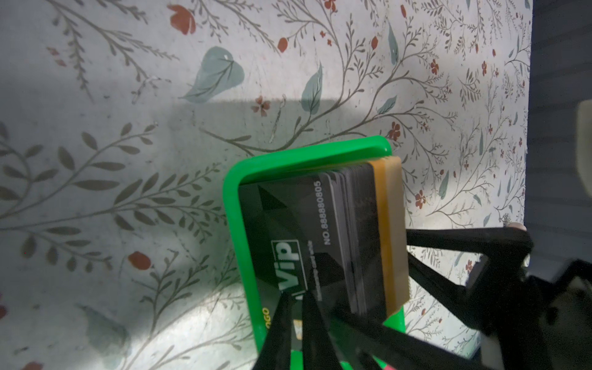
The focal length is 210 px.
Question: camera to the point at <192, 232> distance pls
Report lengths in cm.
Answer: 10.4 centimeters.

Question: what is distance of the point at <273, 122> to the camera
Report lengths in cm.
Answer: 12.3 centimeters.

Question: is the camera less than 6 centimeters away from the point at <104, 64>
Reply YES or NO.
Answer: NO.

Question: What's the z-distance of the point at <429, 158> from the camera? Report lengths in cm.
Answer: 21.6 centimeters.

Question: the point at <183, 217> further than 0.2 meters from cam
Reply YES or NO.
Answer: NO.

